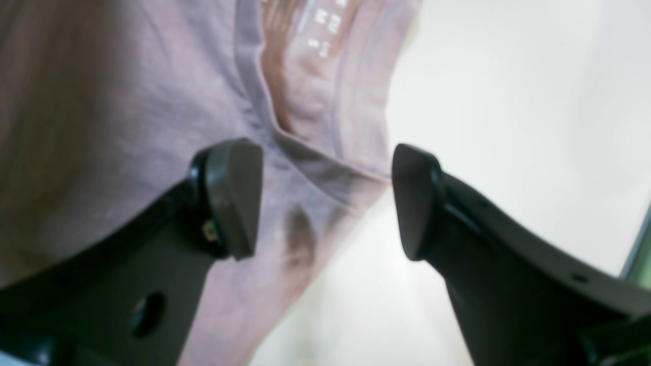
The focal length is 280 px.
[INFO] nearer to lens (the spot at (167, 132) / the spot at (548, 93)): The spot at (167, 132)
